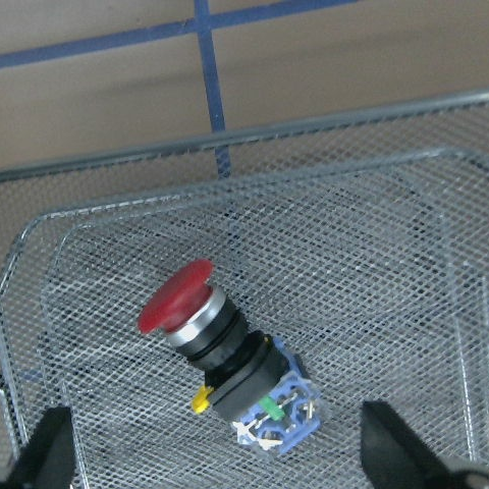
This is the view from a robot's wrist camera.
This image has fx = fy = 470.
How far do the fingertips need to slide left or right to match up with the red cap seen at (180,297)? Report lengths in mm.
left 11 mm

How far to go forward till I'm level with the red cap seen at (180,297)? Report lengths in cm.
6.6 cm

